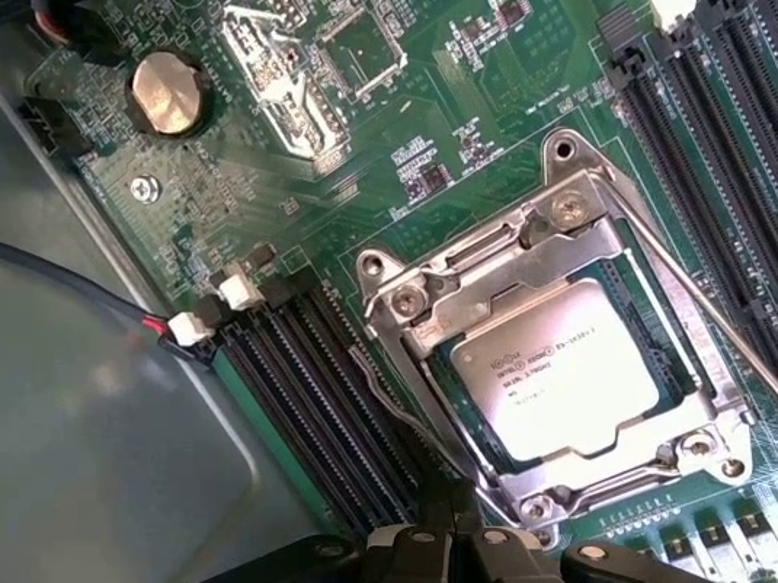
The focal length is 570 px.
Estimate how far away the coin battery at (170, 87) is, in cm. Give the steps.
Real span ≈ 2.1 cm
Endpoints: (170, 51), (170, 135)
Span in the image = 135 - 51 = 84 px
Distance from the camera = focal length × real span / span in the image = 570 × 2.1 / 84 = 14.2 cm
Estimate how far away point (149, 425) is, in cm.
15.2
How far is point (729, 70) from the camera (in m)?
0.12
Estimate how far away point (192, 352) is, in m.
0.17
